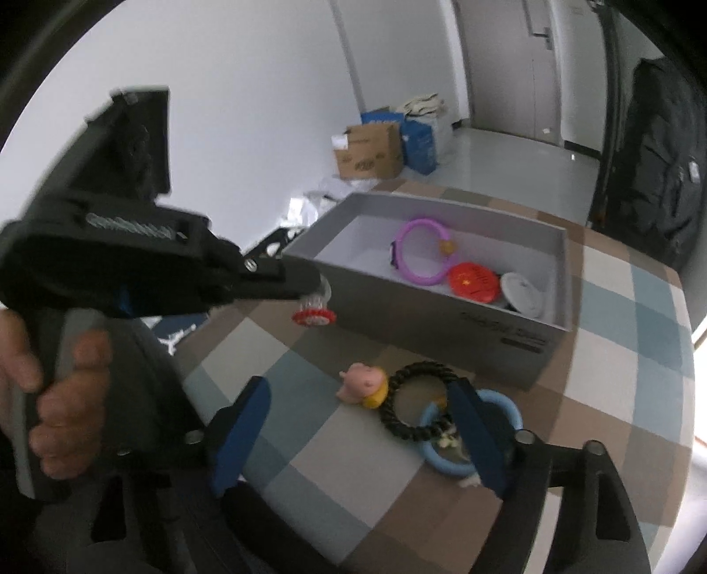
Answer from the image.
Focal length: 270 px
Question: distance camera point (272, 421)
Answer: 6.4 in.

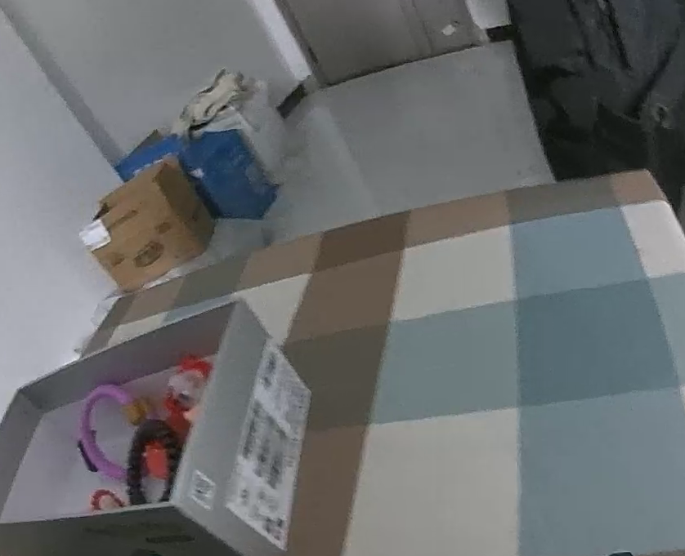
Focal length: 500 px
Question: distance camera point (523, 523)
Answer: 5.5 in.

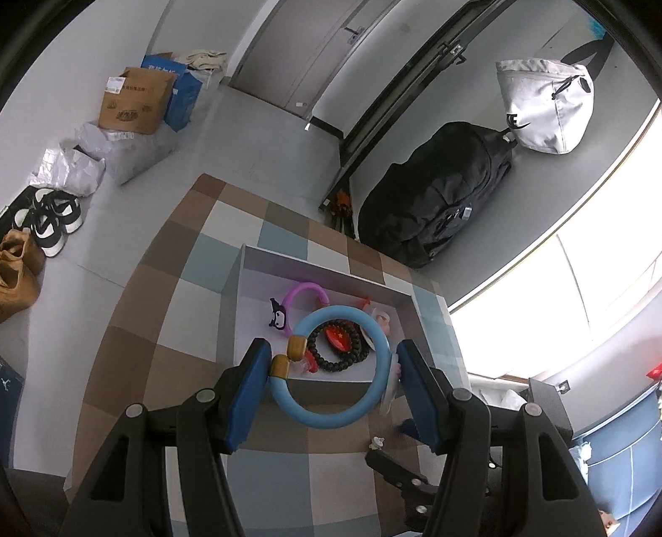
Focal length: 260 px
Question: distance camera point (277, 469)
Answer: 5.5 in.

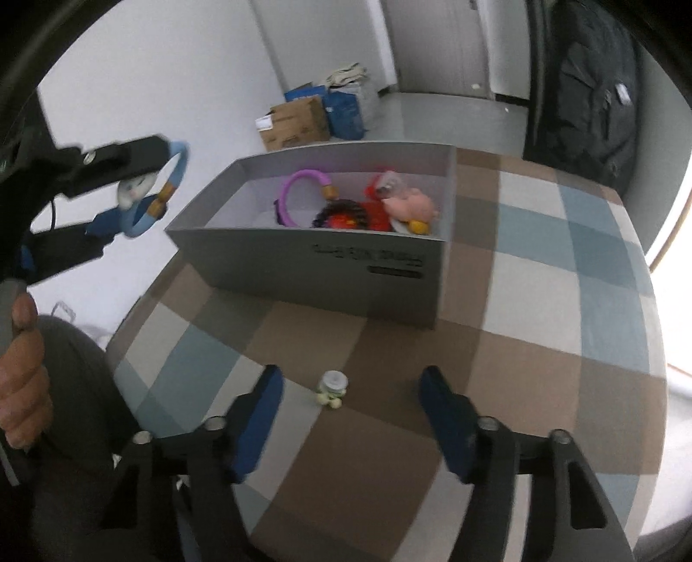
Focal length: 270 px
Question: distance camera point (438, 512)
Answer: 3.3 in.

